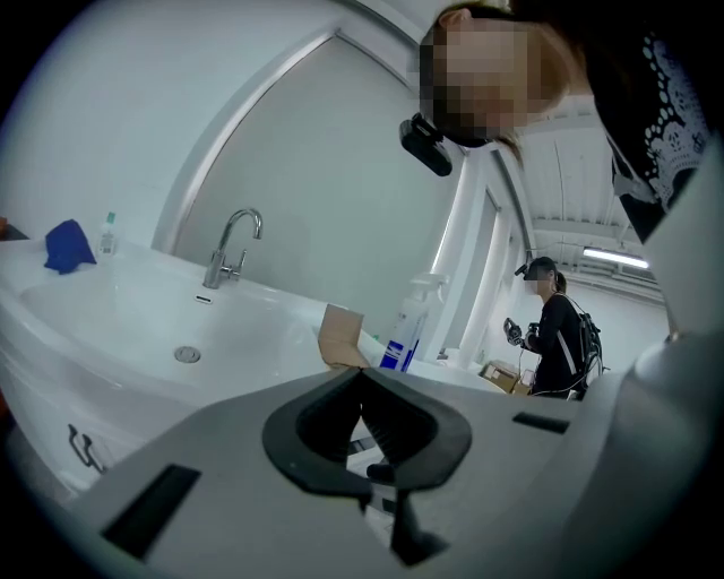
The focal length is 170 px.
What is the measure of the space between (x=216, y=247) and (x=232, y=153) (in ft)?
1.361

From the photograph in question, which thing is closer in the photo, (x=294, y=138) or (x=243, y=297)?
(x=243, y=297)

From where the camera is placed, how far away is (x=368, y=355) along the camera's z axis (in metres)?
0.434

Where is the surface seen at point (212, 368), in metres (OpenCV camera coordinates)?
(-0.355, 0.193, 0.314)

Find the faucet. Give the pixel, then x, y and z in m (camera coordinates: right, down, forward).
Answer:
(214, 270), at (-0.431, -0.051, 0.417)

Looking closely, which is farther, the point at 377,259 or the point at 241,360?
the point at 377,259

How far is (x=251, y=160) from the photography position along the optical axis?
1.853 ft

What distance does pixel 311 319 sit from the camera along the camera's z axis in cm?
59.0

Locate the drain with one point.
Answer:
(187, 355)

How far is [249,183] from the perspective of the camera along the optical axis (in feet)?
1.937

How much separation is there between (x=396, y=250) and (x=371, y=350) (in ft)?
2.549

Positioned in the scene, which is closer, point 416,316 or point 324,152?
point 416,316

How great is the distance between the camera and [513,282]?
2157mm

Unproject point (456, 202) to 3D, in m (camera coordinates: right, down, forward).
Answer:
(0.849, -0.751, 1.300)

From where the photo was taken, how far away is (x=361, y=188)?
86.1 centimetres

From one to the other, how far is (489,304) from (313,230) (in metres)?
2.088

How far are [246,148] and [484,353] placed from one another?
10.991 ft

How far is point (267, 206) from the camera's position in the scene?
2.148 ft

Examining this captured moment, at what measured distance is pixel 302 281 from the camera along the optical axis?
81.5 centimetres
